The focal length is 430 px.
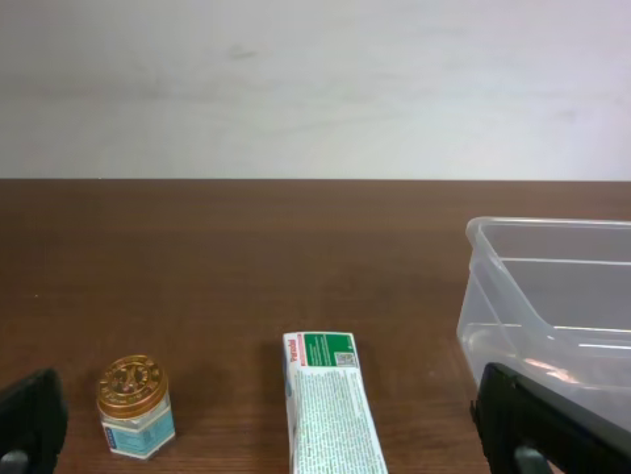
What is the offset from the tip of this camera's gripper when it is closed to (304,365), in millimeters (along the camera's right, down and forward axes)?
(2, 51, 189)

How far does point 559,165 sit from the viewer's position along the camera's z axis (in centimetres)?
65.9

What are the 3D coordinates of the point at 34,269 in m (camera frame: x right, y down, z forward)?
(-0.285, 0.033, 0.405)

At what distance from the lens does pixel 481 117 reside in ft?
2.009

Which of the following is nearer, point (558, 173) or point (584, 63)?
point (584, 63)

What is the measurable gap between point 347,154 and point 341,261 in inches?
8.90

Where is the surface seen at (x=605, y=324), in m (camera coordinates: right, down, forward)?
(0.237, 0.072, 0.373)

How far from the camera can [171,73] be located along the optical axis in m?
0.545

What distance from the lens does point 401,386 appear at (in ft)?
1.031

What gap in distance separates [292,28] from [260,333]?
1.269ft

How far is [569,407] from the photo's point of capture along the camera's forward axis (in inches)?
2.99

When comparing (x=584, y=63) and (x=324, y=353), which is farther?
(x=584, y=63)

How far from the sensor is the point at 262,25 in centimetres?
52.8

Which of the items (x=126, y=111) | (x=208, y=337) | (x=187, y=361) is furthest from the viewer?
(x=126, y=111)

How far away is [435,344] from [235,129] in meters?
0.393

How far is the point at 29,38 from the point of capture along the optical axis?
1.668 ft

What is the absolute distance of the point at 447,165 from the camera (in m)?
0.644

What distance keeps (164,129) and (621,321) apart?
0.551 meters

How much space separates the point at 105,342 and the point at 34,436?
27.8 centimetres

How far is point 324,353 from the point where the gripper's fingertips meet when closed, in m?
0.206

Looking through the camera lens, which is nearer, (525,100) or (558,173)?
(525,100)

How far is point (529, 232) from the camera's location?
0.325 metres

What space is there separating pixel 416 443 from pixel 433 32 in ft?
1.581

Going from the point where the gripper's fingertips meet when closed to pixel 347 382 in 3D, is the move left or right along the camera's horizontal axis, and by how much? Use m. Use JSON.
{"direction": "right", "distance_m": 0.030}

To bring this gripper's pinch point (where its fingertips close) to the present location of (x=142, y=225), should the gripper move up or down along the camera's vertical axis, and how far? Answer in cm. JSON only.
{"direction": "up", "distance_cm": 4.7}

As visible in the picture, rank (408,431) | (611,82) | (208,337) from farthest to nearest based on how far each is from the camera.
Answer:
(611,82) > (208,337) > (408,431)

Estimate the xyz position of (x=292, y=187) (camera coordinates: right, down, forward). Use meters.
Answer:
(-0.034, -0.070, 0.610)
